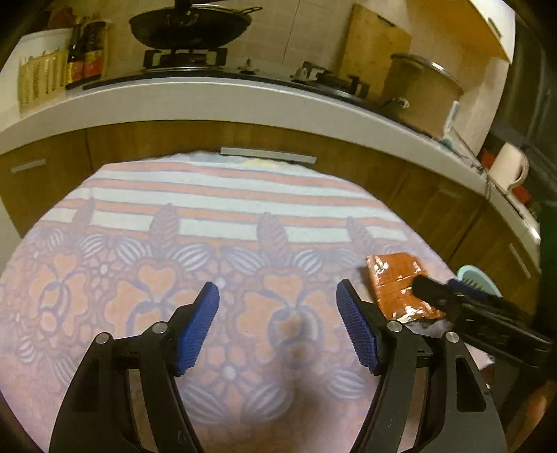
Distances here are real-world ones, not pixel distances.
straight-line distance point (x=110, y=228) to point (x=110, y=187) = 6.5 centimeters
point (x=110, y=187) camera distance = 18.3 centimeters
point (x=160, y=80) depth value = 20.1 centimeters
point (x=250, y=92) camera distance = 22.2 centimeters
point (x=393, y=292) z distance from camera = 16.6 centimeters
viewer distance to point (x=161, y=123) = 23.1 centimeters
